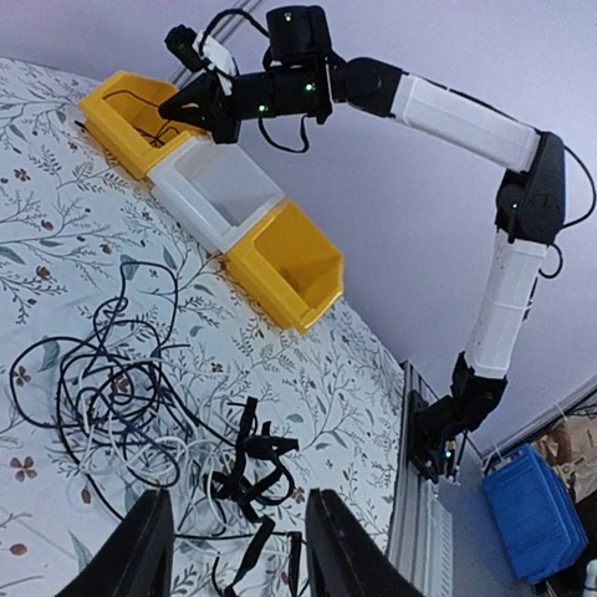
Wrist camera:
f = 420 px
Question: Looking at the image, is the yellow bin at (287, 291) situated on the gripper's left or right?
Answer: Right

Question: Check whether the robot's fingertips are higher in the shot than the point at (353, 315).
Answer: No

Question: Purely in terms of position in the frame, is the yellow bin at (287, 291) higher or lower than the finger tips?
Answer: Higher

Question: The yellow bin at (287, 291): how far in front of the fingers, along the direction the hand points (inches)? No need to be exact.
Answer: 13 inches

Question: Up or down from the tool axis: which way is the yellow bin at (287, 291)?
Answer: Down

